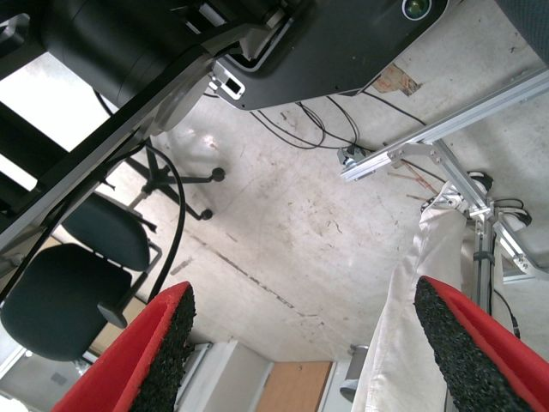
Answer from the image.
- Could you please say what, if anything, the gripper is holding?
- The gripper doesn't appear to be holding anything, as its fingers are apart with nothing gripped between them.
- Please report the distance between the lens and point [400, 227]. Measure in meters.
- 1.49 m
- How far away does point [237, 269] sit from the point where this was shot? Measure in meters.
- 2.57 m
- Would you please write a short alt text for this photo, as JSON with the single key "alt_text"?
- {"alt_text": "Wrist-camera view of a room with a pale, scuffed floor, dark office seating, loose black cables and a metal frame"}
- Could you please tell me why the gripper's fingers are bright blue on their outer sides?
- The gripper's fingers are actually red, not blue, with dark, rough-looking inner surfaces.
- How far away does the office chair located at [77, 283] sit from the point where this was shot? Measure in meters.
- 1.48 m
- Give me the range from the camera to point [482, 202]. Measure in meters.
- 1.04 m
